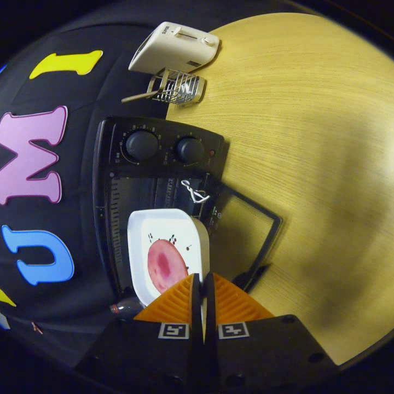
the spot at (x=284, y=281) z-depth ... 0.197 metres.
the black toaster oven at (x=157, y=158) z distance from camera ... 0.210 metres.
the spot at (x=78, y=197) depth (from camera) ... 0.645 metres.
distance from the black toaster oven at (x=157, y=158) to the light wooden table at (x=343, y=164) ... 0.222 metres.
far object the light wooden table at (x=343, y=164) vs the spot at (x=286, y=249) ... The spot at (x=286, y=249).
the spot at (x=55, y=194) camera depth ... 0.580 metres.
